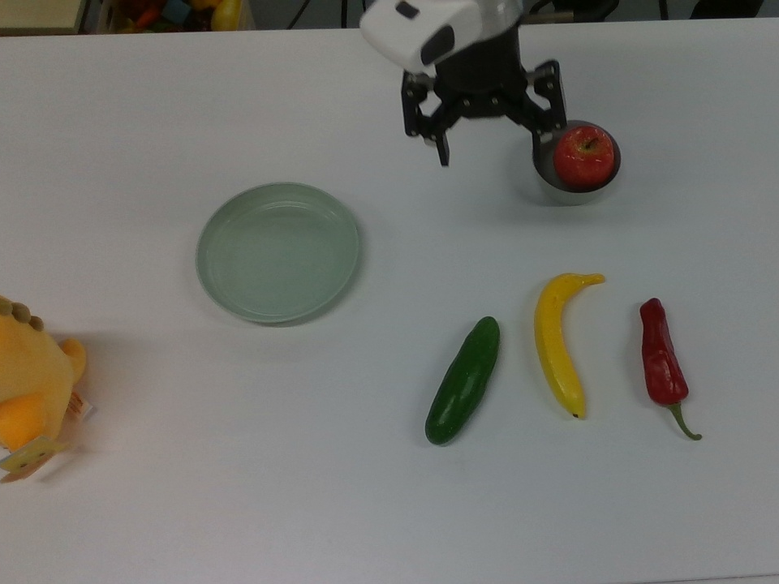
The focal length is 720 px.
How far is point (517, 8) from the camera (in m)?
0.557
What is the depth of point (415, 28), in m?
0.523
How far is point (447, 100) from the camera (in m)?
0.647
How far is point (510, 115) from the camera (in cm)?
65.3
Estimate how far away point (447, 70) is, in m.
0.595
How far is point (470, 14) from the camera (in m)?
0.529
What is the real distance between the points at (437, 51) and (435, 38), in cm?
1.2
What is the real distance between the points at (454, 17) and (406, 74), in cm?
12.9
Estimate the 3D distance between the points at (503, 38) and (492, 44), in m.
0.011
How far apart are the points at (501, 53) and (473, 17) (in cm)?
5.3
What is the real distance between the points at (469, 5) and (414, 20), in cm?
4.2
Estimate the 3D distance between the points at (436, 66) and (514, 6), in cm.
8.9
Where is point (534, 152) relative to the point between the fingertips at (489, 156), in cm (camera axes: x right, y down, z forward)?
4.3, 0.1, -2.1
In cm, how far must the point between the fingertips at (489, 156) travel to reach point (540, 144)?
5.5
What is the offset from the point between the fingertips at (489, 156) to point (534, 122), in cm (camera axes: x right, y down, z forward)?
4.1, -2.0, -5.5
